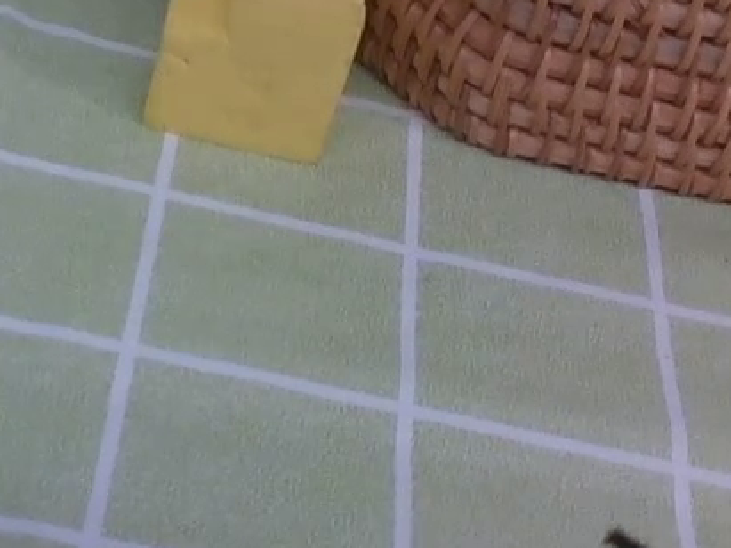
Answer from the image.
**How far does the surface at <493, 75> lie from the point of view of this shot? (Unit: cm)**
30.6 centimeters

**i need the depth for the surface at <532, 280>
(Unit: cm)**
29.7 centimeters

**How far does the camera sit from the surface at <694, 422>? (Unit: cm)**
28.3 centimeters

**Quick one: depth of the surface at <4, 333>? (Unit: cm)**
25.1 centimeters

**Need depth of the surface at <273, 41> from the camera. (Unit: cm)**
28.1 centimeters

**Determine whether the surface at <169, 328> is positioned at a distance of less than 10 centimeters from the camera.**
no

**Give me the depth of the surface at <609, 411>. (Unit: cm)**
28.0 centimeters

**In three-dimensional space, how far apart are the surface at <493, 75> and the surface at <694, 422>? (Unit: cm)**
7.4 centimeters

